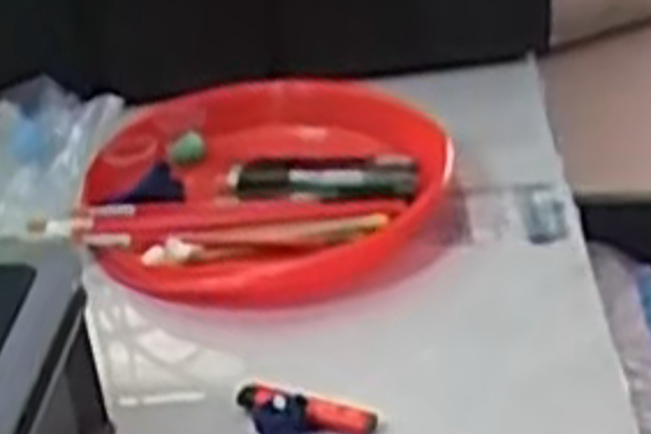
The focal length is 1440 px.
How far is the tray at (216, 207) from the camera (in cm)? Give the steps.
Edges: (78, 209), (453, 185)
Physical size ≈ 25.4 cm
Apparent size = √((453 - 78)² + (209 - 185)²) = 376 px
Distance from the camera = focal length × physical size / apparent size = 1440 × 25.4 / 376 = 97.3 cm
